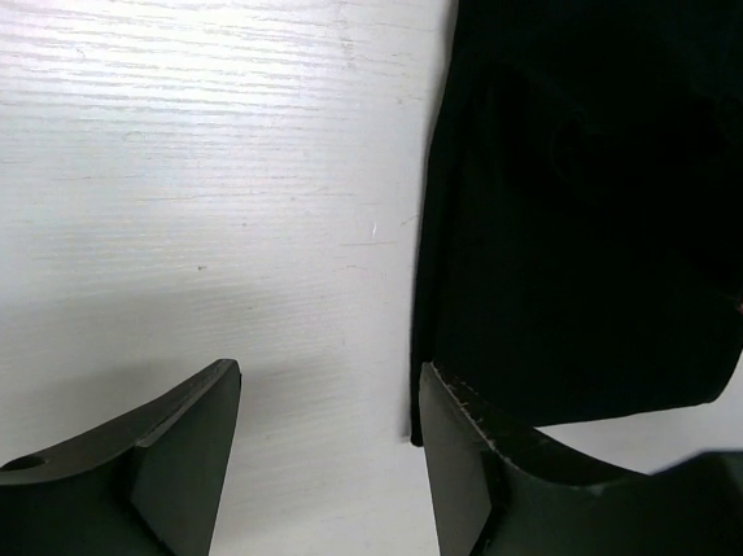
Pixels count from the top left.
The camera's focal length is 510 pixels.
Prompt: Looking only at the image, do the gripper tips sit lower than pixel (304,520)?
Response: no

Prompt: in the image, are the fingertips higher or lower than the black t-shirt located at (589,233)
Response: lower

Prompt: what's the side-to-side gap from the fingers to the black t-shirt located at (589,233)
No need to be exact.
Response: right 14 centimeters

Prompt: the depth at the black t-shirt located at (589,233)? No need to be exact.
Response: roughly 28 centimeters

